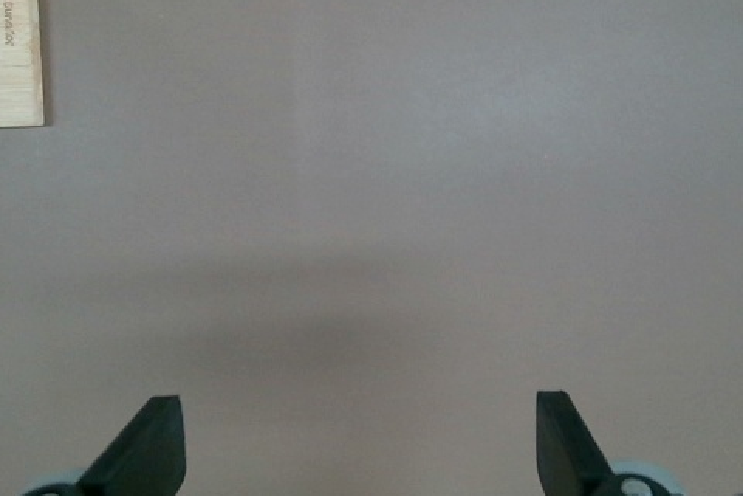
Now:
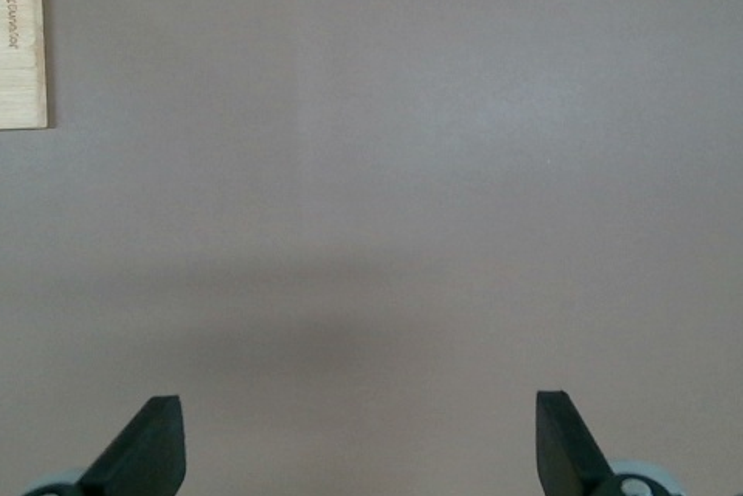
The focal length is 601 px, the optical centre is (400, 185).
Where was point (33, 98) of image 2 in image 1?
[29, 96]
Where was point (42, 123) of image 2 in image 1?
[39, 120]
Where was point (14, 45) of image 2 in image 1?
[10, 43]
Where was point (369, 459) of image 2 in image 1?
[367, 455]
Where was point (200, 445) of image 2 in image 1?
[199, 441]
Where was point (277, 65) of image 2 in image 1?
[274, 62]
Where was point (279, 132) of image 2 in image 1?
[276, 128]
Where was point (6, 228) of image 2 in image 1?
[4, 226]
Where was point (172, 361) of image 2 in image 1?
[171, 358]
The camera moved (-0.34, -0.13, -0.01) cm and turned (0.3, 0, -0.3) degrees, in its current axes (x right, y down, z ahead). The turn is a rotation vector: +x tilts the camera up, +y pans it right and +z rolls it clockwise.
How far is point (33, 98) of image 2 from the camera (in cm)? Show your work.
Match in image 1: (29, 96)
Lens distortion: small
Corrected for the turn = (29, 96) rotated by (-0.3, 0, 0.3) degrees = (30, 97)
Disparity in x = 30 - 33 = -3 px, too small to triangulate
Depth by eye: about 64.2 cm
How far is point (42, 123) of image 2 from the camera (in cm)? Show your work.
Match in image 1: (39, 120)
Lens distortion: small
Corrected for the turn = (39, 120) rotated by (-0.3, 0, 0.3) degrees = (40, 121)
Disparity in x = 40 - 42 = -2 px, too small to triangulate
Depth by eye: about 64.6 cm
